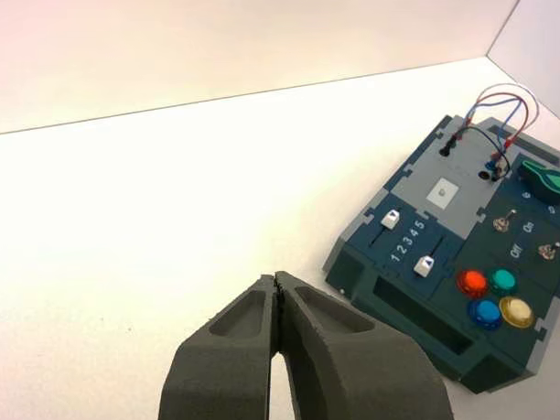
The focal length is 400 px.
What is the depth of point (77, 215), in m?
0.51
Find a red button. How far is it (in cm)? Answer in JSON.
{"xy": [471, 282], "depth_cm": 39.6}
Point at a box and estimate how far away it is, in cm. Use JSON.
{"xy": [402, 311], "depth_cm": 40.2}
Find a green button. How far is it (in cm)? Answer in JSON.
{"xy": [502, 280], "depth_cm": 40.0}
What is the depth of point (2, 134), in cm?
57.1
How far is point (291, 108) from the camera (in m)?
0.67
